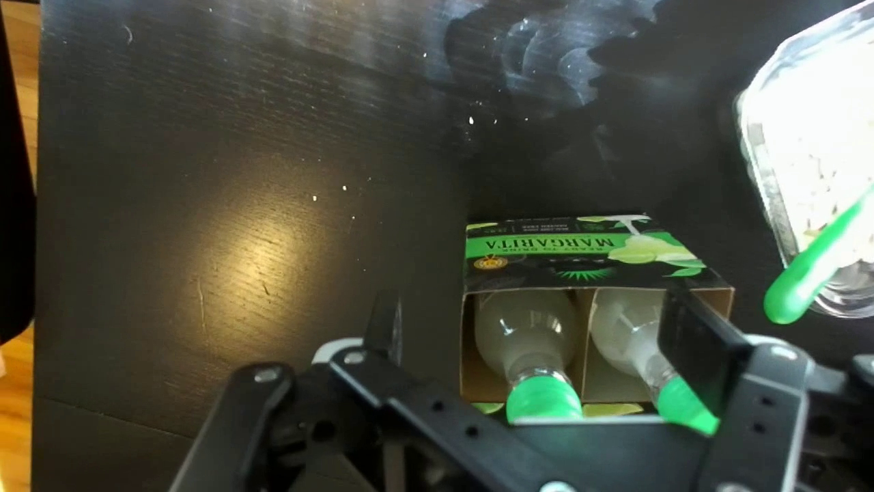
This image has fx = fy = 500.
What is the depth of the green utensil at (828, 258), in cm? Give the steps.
Actual span ≈ 1.6 cm
Edge pixels: (811, 243), (839, 267)
Span in pixels = sqrt((839 - 811)^2 + (267 - 243)^2) = 37 px
Distance = focal length * actual span / span in pixels = 500 * 1.6 / 37 = 21.6 cm
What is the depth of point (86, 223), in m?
0.333
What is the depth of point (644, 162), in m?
0.299
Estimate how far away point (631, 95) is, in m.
0.286
